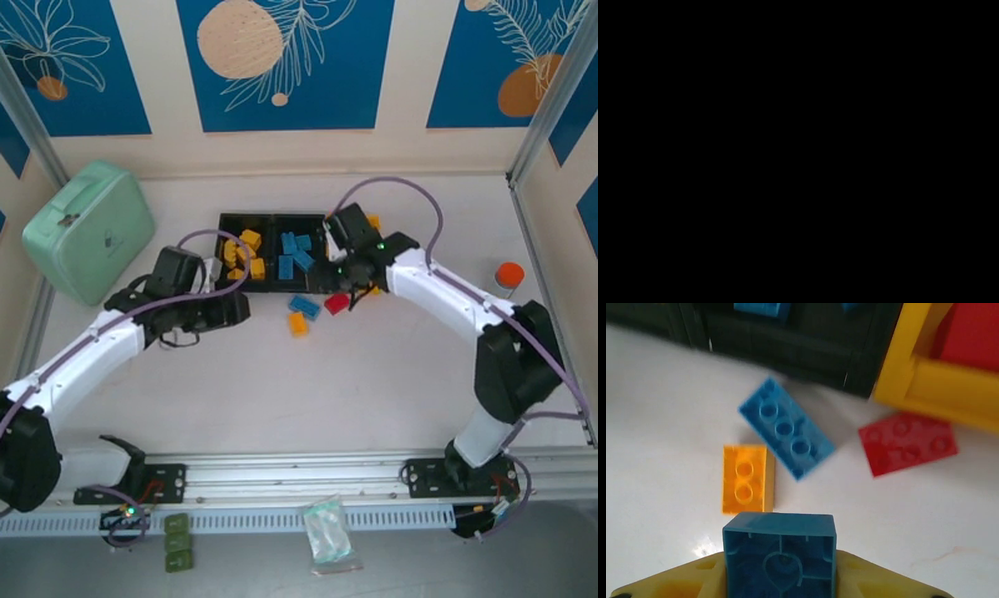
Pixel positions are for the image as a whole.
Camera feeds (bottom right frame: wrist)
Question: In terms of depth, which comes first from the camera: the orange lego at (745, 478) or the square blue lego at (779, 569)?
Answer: The square blue lego is closest.

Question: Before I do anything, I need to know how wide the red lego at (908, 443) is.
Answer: Just about 3.1 centimetres.

